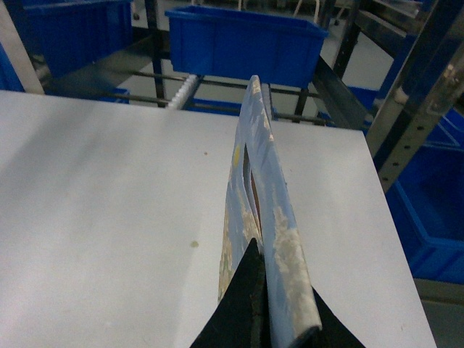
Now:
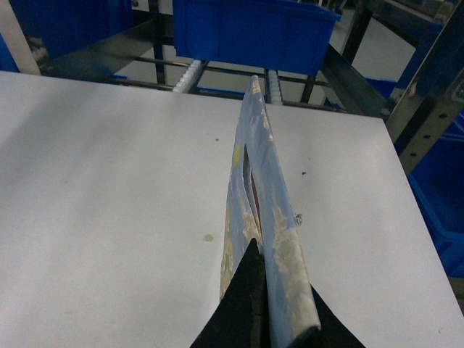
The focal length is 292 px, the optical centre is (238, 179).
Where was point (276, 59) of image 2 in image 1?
[268, 73]
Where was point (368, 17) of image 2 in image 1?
[357, 32]
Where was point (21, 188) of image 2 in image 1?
[25, 199]
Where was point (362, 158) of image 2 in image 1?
[342, 169]
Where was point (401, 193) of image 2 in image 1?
[376, 201]
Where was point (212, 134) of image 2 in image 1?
[201, 148]
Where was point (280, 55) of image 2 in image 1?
[272, 69]
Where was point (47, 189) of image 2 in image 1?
[49, 201]
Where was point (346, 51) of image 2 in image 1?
[337, 64]
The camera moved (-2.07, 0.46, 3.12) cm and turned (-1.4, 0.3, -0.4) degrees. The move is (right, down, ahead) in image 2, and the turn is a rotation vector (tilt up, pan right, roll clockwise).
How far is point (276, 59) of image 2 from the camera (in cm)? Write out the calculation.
Match in image 1: (268, 73)
Lens distortion: small
With the camera's turn undone = (268, 73) rotated by (1.4, -0.3, 0.4) degrees = (267, 65)
Shift in x = 267 − 276 = -9 px, too small to triangulate
Depth by eye ≈ 84.4 cm
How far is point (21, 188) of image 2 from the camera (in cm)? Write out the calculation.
Match in image 1: (25, 199)
Lens distortion: small
With the camera's turn undone = (25, 199) rotated by (1.4, -0.3, 0.4) degrees = (23, 190)
Shift in x = 23 − 21 = 2 px, too small to triangulate
Depth by eye ≈ 33.0 cm
